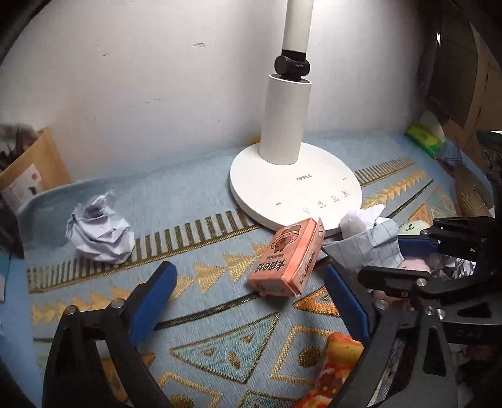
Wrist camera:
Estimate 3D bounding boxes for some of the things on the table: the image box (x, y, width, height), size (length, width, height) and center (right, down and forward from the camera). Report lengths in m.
- orange small box: [248, 218, 77, 78], [0.055, 0.035, 0.040], [0.025, 0.040, 0.132] m

